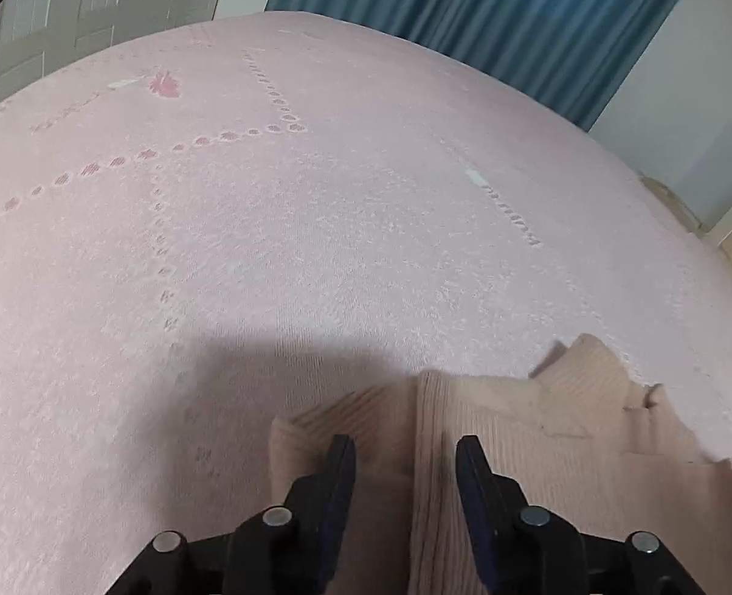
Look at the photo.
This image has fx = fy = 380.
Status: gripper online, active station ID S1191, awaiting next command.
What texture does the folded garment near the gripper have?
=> Ribbed, with fine parallel lines
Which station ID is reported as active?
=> S1191
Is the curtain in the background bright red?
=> No, it's blue
From the camera, how far is pixel [245, 61] in cm? Return JSON.
=> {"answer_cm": 49.5}
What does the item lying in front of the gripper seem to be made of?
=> Soft knitted fabric
